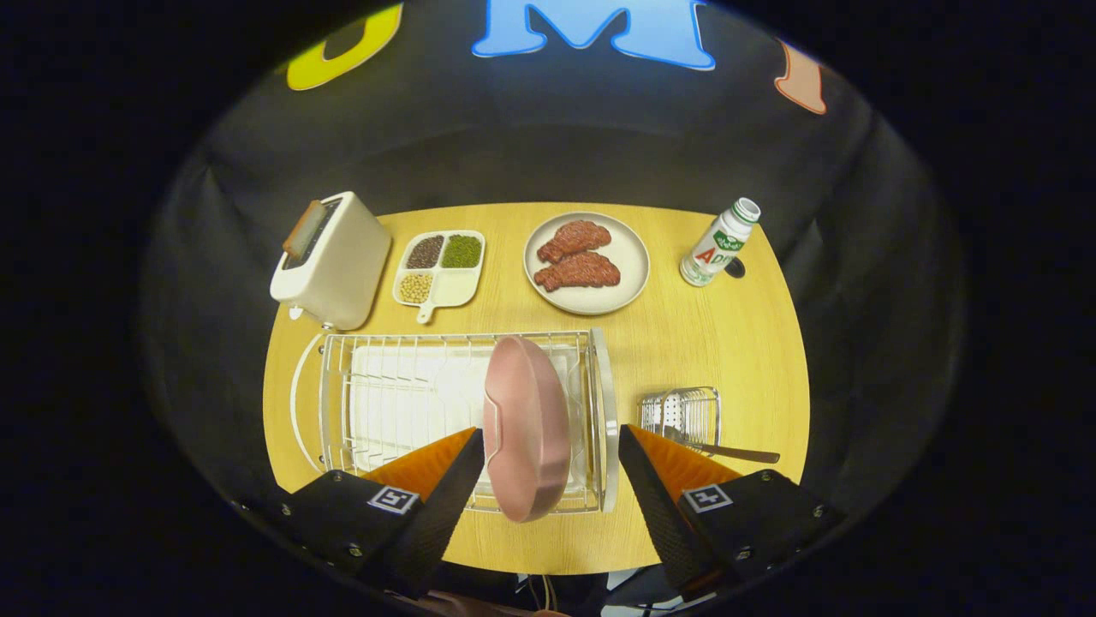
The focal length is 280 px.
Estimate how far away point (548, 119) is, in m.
0.33
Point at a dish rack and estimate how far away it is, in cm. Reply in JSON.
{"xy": [401, 382], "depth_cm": 35.8}
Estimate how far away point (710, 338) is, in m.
0.39
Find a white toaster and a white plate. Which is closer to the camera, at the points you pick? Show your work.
White toaster: at (325, 279), depth ≈ 28.8 cm
White plate: at (587, 301), depth ≈ 41.0 cm
Comparison: 28.8 < 41.0
Answer: white toaster
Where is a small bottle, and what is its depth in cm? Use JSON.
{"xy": [721, 242], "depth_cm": 31.7}
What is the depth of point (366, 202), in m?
0.46
